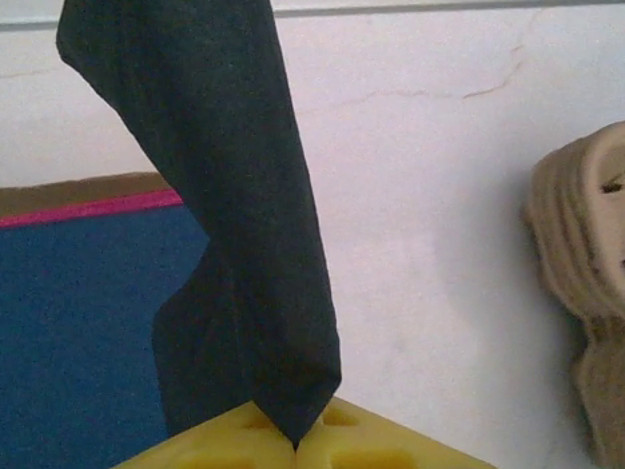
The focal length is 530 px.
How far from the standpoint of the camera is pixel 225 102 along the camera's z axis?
0.060 metres

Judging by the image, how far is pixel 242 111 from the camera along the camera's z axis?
0.061 meters

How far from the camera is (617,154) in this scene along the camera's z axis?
11.37 inches

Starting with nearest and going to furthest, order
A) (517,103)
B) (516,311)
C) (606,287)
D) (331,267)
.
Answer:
(606,287) < (331,267) < (516,311) < (517,103)

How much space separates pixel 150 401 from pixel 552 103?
336 millimetres

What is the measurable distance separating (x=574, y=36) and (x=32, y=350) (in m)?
0.426

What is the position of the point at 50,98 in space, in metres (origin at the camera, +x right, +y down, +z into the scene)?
(-0.157, -0.081, 0.304)

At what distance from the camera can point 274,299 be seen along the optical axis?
6.7 cm

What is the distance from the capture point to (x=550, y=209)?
296 mm

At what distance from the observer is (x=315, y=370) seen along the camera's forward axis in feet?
0.234

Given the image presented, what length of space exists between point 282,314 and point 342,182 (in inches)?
10.68

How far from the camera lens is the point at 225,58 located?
59 mm

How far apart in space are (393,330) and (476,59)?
204 mm

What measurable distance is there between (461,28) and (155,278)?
0.911 ft

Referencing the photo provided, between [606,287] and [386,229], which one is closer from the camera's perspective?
[606,287]

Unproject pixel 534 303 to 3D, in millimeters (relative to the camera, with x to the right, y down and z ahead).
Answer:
(145, 45, 349)

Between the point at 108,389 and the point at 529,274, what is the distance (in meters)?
0.267

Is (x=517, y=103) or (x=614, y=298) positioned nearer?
(x=614, y=298)

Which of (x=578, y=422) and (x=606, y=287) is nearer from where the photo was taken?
(x=606, y=287)

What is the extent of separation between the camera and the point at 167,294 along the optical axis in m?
0.278

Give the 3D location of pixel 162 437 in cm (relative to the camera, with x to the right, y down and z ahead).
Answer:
(-7.7, 10.4, 26.5)

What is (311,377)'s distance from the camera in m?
0.072

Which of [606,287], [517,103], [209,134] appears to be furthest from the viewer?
[517,103]
